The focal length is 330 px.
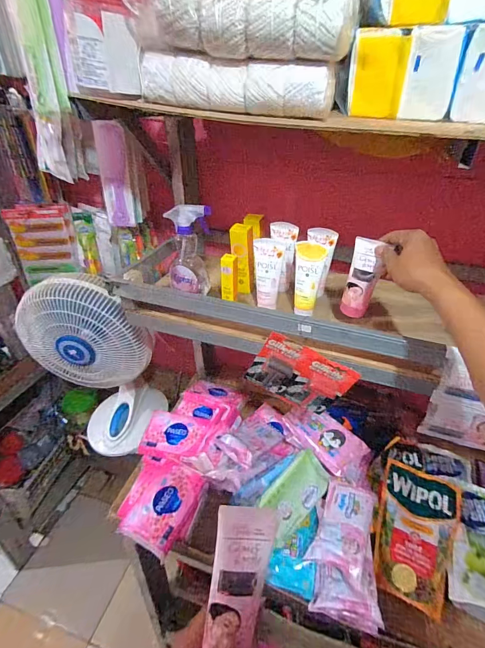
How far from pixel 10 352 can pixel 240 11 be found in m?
1.20

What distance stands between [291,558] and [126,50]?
2.981ft

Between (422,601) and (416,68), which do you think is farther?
(422,601)

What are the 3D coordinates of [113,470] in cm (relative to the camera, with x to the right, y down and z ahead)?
(-62.6, 69.9, 173.2)

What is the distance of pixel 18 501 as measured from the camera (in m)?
1.31

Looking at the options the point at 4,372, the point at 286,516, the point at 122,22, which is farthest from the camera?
the point at 4,372

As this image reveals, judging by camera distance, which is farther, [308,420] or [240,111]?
[308,420]

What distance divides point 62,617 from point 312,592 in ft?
5.79

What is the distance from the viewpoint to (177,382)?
1.28 m

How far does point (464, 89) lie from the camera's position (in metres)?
0.35

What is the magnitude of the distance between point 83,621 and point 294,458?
1.83 metres

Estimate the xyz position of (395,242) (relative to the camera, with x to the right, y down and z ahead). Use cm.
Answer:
(23.1, -12.4, 46.9)

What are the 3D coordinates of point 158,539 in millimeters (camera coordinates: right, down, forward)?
(-156, 401, 680)

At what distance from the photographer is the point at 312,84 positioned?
14.56 inches

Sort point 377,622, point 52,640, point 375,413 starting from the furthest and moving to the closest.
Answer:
point 52,640, point 375,413, point 377,622

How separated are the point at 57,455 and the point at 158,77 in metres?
1.43

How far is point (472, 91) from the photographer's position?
0.35 m

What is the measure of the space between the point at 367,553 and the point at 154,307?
23.54 inches

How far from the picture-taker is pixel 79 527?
1.85 m

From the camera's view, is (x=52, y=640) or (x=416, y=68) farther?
(x=52, y=640)

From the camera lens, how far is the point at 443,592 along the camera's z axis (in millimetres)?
625

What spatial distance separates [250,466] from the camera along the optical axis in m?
0.74

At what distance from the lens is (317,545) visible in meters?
0.64
